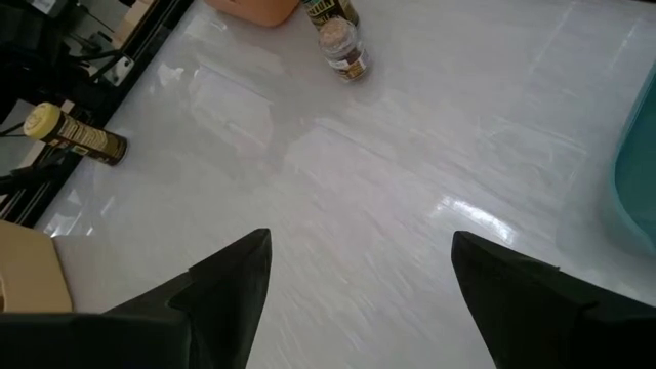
lens-to-spot at pixel <625, 207> distance - 22.4cm
larger camera distance the spot at pixel <536, 19> or the spot at pixel <157, 213> - the spot at pixel <157, 213>
the spot at pixel <127, 103> vs the spot at pixel <242, 159> nearer - the spot at pixel <242, 159>
camera-to-spot at pixel <165, 287> distance - 6.5cm
